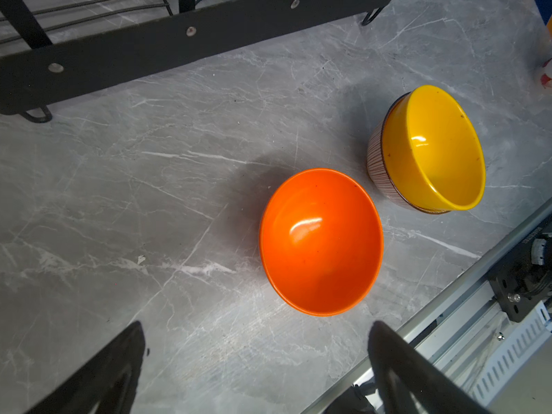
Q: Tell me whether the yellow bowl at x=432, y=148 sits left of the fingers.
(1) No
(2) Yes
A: (1) No
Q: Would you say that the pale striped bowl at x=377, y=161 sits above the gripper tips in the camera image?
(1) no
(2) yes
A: (2) yes
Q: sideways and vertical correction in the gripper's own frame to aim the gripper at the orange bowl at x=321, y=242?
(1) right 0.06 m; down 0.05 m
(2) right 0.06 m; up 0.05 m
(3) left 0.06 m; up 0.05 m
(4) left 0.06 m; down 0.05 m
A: (1) right 0.06 m; down 0.05 m
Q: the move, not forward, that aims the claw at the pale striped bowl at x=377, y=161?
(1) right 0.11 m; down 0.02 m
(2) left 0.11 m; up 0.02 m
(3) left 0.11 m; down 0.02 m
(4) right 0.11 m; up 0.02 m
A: (4) right 0.11 m; up 0.02 m
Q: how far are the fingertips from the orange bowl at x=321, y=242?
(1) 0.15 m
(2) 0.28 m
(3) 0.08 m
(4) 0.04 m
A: (1) 0.15 m
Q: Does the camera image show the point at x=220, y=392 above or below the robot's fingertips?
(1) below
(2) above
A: (1) below
